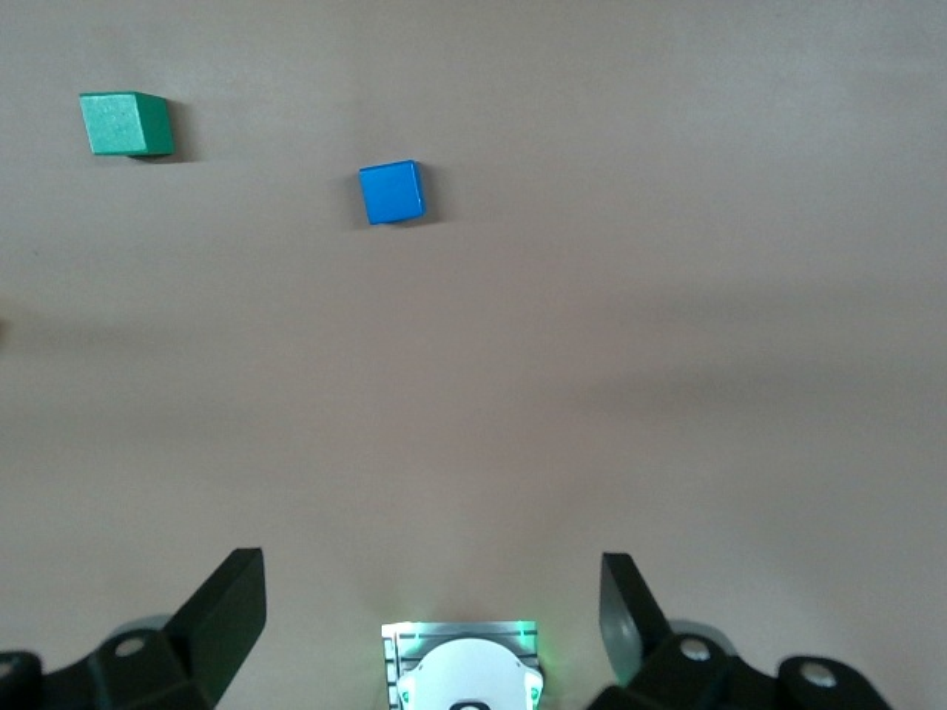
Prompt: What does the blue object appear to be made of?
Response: Painted wood or plastic

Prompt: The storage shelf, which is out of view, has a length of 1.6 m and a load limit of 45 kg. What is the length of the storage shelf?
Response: 1.6 m

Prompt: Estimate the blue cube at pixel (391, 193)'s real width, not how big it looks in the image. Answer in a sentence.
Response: The real-world width of the blue cube at pixel (391, 193) is close to 57 millimeters.

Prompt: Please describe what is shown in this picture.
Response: A green cube and a blue cube rest on a plain greyish surface, with black gripper fingers and a white device visible along the bottom edge.

